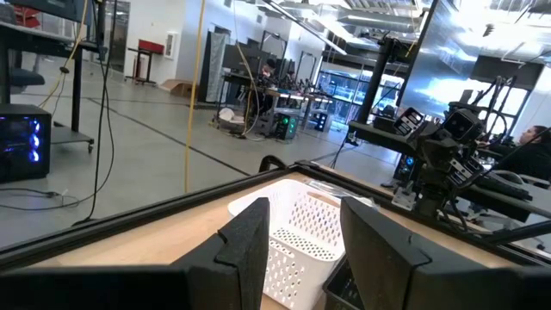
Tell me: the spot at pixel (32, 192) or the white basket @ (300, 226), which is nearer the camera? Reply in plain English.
It's the white basket @ (300, 226).
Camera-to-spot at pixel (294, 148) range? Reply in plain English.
Close to 4.75 m.
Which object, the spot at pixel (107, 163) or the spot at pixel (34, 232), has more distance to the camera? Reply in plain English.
My answer is the spot at pixel (107, 163).
